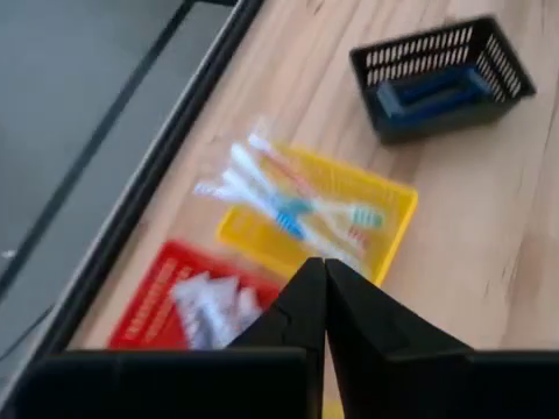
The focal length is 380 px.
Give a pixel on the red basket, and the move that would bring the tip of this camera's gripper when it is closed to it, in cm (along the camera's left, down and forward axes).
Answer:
(142, 317), offset (14.0, 8.0, 24.3)

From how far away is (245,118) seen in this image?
1.520 ft

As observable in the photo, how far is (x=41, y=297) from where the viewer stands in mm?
1436

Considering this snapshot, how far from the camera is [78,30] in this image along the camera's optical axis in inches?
80.65

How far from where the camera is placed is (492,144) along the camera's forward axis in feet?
1.264

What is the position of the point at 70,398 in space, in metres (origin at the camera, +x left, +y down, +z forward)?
(0.020, 0.018, 0.036)

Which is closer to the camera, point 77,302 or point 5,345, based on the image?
point 77,302

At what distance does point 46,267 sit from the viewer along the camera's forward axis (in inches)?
58.36

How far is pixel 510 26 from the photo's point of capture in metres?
0.439

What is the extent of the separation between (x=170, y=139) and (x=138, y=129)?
1355mm

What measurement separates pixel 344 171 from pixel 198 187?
0.177 m

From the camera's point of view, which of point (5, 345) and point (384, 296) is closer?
point (384, 296)

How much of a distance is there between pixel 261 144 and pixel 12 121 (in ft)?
6.488

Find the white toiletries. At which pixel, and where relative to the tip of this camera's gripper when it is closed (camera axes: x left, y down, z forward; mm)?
[210, 309], offset (78, 73, 245)

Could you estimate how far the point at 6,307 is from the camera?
4.732ft

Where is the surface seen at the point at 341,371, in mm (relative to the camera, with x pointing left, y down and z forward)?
(-14, 36, 83)

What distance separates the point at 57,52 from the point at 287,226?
2.189m

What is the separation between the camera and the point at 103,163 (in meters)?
1.640

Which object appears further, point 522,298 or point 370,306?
point 522,298
